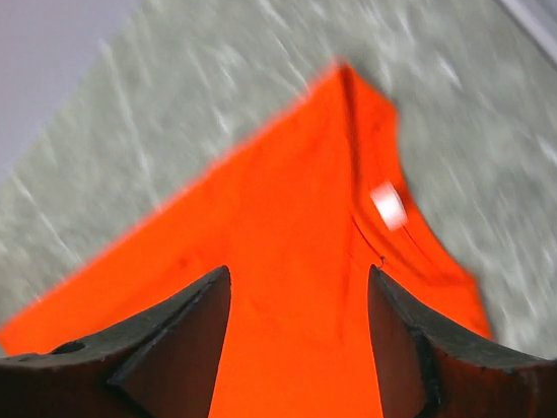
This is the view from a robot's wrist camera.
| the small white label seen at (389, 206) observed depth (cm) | 35 |
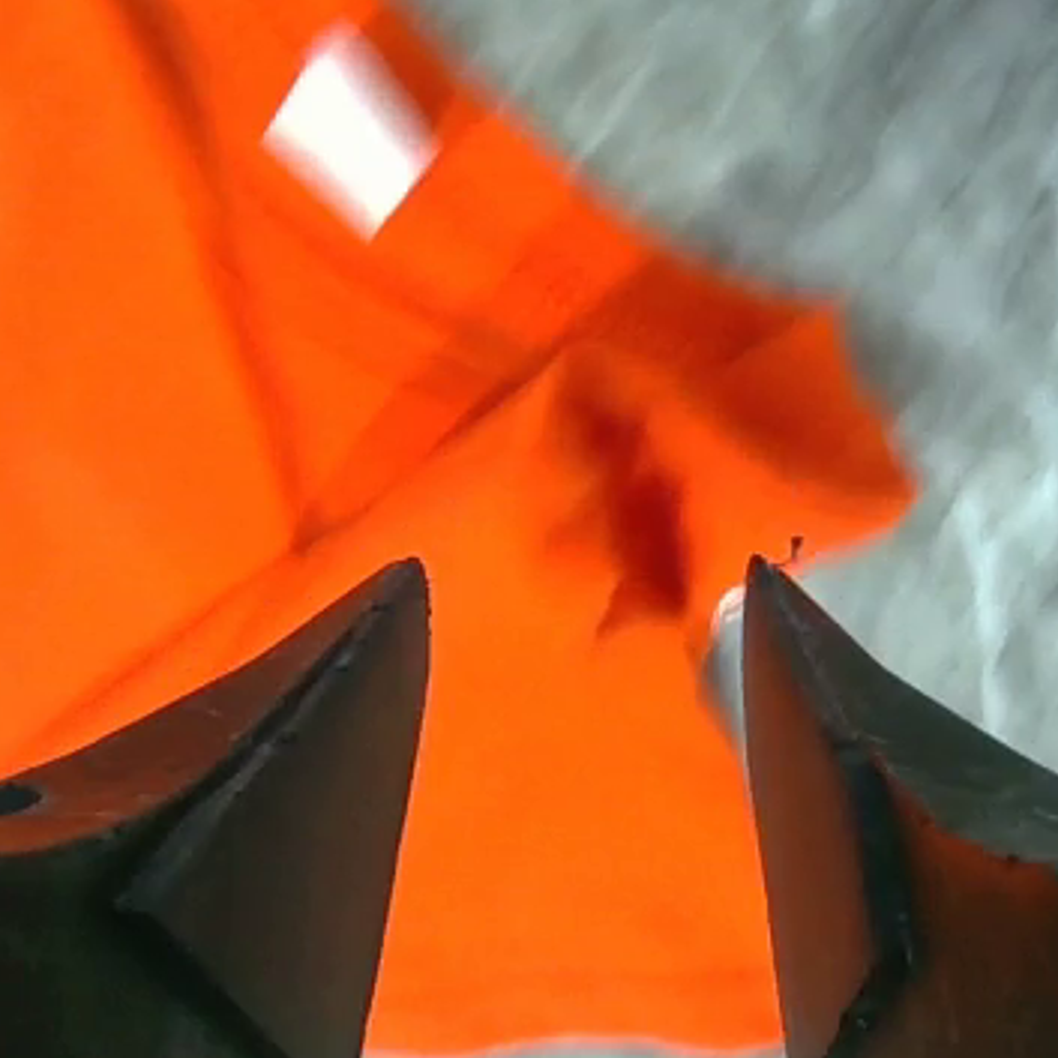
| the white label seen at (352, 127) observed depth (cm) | 21 |
